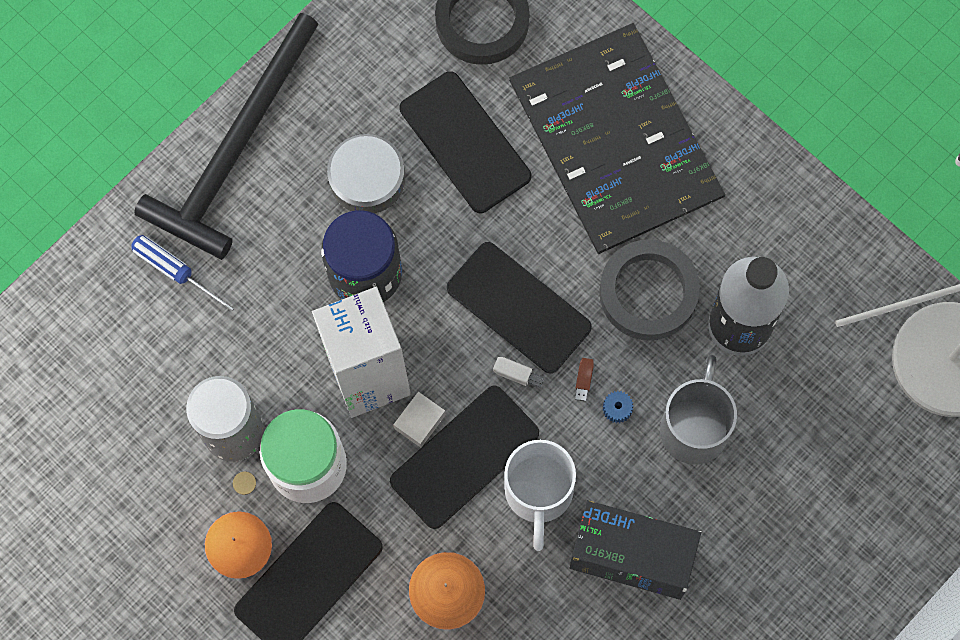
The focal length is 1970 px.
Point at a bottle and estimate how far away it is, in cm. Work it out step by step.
Location: (748, 305)
Opposite edges: (718, 291), (777, 319)
Size in the image = √((777 − 718)² + (319 − 291)²) = 65 px
Physical size ≈ 6.7 cm
Distance = focal length × physical size / size in the image = 1970 × 6.7 / 65 = 203.1 cm
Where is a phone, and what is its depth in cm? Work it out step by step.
Location: (309, 576)
Opposite edges: (281, 554), (335, 603)
Size in the image = √((335 − 281)² + (603 − 554)²) = 73 px
Physical size ≈ 7.8 cm
Distance = focal length × physical size / size in the image = 1970 × 7.8 / 73 = 210.5 cm
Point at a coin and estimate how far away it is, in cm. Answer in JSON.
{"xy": [244, 483], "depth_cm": 211.1}
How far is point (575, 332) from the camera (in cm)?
214.4
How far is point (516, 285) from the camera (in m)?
2.16
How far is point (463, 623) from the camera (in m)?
2.02
